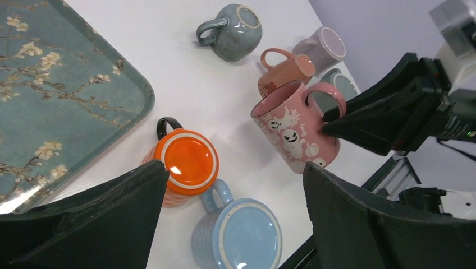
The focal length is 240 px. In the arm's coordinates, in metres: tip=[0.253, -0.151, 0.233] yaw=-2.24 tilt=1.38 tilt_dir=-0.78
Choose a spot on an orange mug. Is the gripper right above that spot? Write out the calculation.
Orange mug: pixel (186, 151)
Spot straight below the gripper: (152, 213)
Error right in the picture ≈ 0.012 m
Error up in the picture ≈ 0.063 m
Picture right, in the arm's axes = (cos(yaw), sin(yaw)) = (cos(-2.24), sin(-2.24)) = (-0.620, -0.784)
Picture up, in the arm's axes = (-sin(yaw), cos(yaw)) = (0.784, -0.620)
Move = error right * picture right + error up * picture up = 0.012 * (-0.620, -0.784) + 0.063 * (0.784, -0.620) = (0.042, -0.048) m
Goal = tip + move = (0.253, -0.151) + (0.042, -0.048) = (0.295, -0.199) m
Distance to move = sqrt(0.042^2 + (-0.048)^2) = 0.064 m
Lined up (within 0.02 m)? 0.064 >= 0.02, so no
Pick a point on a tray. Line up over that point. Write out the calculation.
Tray: pixel (76, 96)
Spot straight below the gripper: (152, 213)
Error right in the picture ≈ -0.124 m
Error up in the picture ≈ 0.137 m
Picture right, in the arm's axes = (cos(yaw), sin(yaw)) = (cos(-2.24), sin(-2.24)) = (-0.620, -0.784)
Picture up, in the arm's axes = (-sin(yaw), cos(yaw)) = (0.784, -0.620)
Move = error right * picture right + error up * picture up = -0.124 * (-0.620, -0.784) + 0.137 * (0.784, -0.620) = (0.184, 0.012) m
Goal = tip + move = (0.253, -0.151) + (0.184, 0.012) = (0.437, -0.139) m
Distance to move = sqrt(0.184^2 + 0.012^2) = 0.184 m
Lined up before moving (within 0.02 m)? 0.184 >= 0.02, so no
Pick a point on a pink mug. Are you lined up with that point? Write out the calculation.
Pink mug: pixel (286, 116)
Spot straight below the gripper: (152, 213)
Error right in the picture ≈ 0.119 m
Error up in the picture ≈ 0.113 m
Picture right, in the arm's axes = (cos(yaw), sin(yaw)) = (cos(-2.24), sin(-2.24)) = (-0.620, -0.784)
Picture up, in the arm's axes = (-sin(yaw), cos(yaw)) = (0.784, -0.620)
Move = error right * picture right + error up * picture up = 0.119 * (-0.620, -0.784) + 0.113 * (0.784, -0.620) = (0.015, -0.163) m
Goal = tip + move = (0.253, -0.151) + (0.015, -0.163) = (0.268, -0.314) m
Distance to move = sqrt(0.015^2 + (-0.163)^2) = 0.164 m
Lined up (within 0.02 m)? 0.164 >= 0.02, so no
